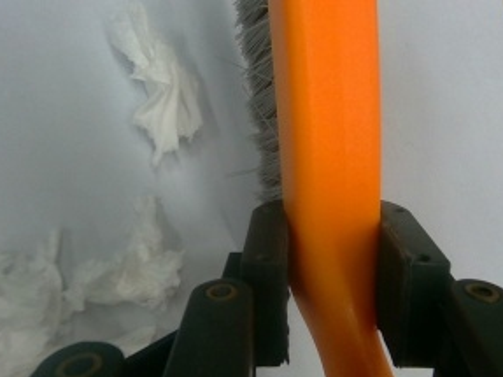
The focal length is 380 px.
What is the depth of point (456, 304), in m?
0.068
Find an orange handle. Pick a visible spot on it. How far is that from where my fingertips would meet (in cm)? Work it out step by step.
Where the fingertips would meet: at (323, 232), depth ~ 11.2 cm
Orange handle: at (323, 30), depth ~ 8.1 cm
Forward = object depth - fingertip depth = 8.1 - 11.2 = -3.1 cm
Right of the fingertips ~ -0.3 cm
Down from the fingertips ~ -4.5 cm
Straight-line distance = sqrt(forward**2 + right**2 + down**2) = sqrt((-3.1)**2 + (-0.3)**2 + (-4.5)**2) = 5.5 cm
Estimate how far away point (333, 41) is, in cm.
8.2
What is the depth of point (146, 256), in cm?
15.7
